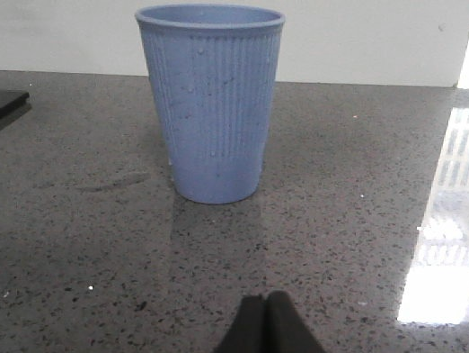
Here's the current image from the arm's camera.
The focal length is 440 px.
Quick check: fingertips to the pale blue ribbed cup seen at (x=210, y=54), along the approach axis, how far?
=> Roughly 0.134 m.
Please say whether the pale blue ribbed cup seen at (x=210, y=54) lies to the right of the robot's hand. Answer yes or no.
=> No
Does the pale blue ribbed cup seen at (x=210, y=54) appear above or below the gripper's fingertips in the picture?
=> Above.
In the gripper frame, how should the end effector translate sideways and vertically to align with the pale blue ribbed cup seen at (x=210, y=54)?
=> 0.028 m left, 0.065 m up.
